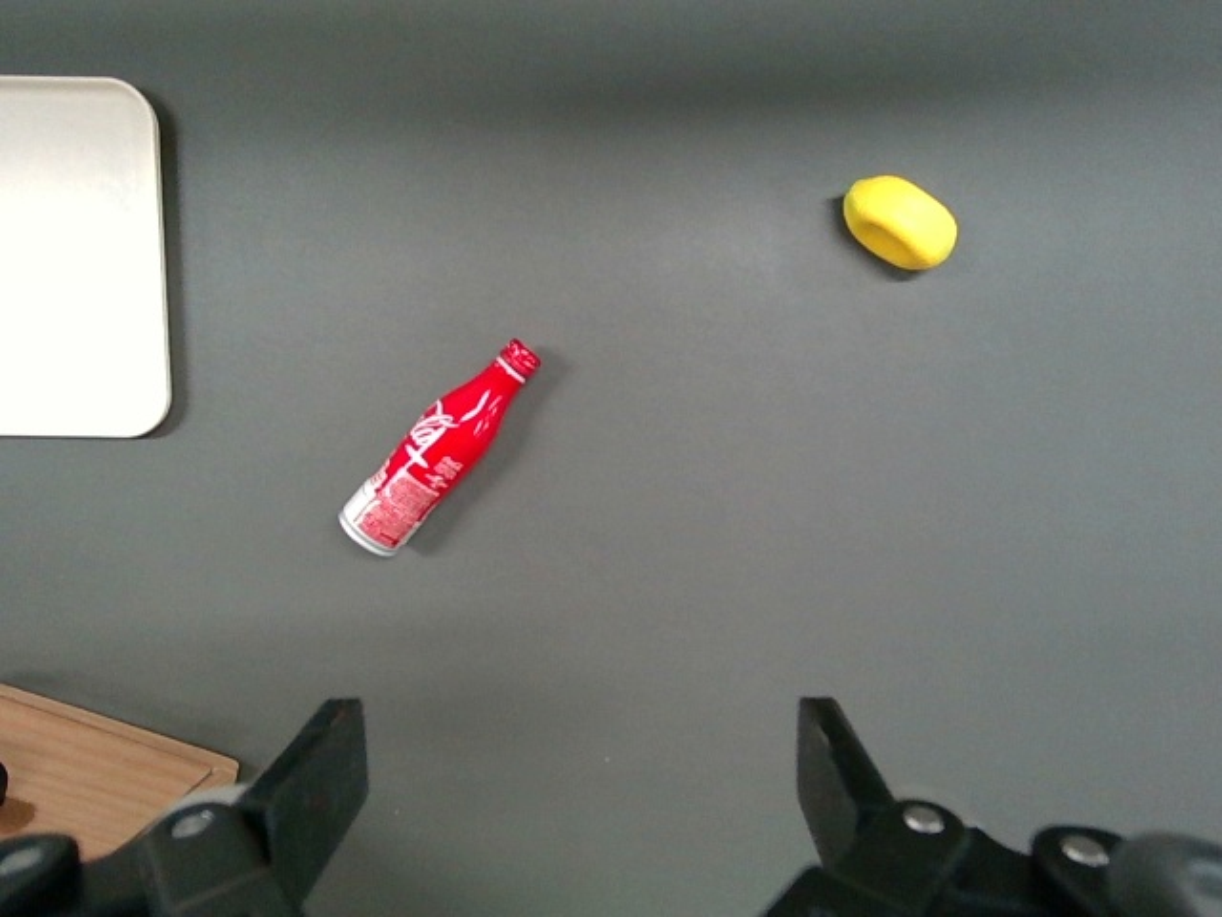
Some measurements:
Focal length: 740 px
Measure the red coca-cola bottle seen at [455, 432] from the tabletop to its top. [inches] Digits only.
2.6
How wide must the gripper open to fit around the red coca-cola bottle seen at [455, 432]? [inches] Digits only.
1.9
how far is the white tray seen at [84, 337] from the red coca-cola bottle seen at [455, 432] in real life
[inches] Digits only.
12.4
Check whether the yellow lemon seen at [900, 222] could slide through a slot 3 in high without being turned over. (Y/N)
Y
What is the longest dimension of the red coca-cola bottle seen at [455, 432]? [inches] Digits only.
7.3
